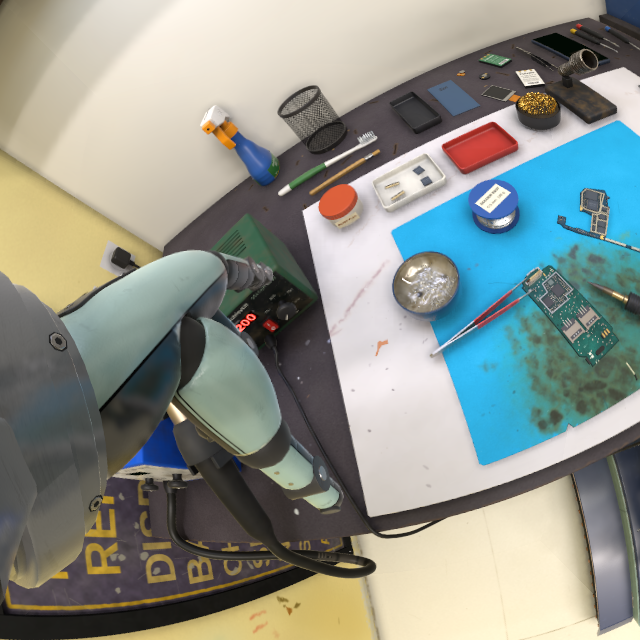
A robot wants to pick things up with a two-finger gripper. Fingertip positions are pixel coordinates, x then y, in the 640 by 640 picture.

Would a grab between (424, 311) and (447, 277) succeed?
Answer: No

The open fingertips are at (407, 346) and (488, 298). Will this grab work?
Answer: No

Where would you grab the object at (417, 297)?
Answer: [[392, 313], [468, 268]]

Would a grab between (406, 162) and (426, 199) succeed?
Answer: Yes

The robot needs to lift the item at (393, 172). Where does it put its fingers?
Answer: [[404, 161], [424, 201]]

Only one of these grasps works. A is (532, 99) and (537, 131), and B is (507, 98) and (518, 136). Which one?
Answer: A

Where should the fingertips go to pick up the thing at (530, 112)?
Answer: [[508, 108], [568, 123]]

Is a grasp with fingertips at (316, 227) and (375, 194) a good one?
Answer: Yes

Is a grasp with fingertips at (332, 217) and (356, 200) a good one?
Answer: No

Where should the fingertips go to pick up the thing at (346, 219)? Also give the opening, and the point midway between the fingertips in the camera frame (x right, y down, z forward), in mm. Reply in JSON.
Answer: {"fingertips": [[322, 227], [366, 192]], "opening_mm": 74, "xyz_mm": [32, -143, 406]}

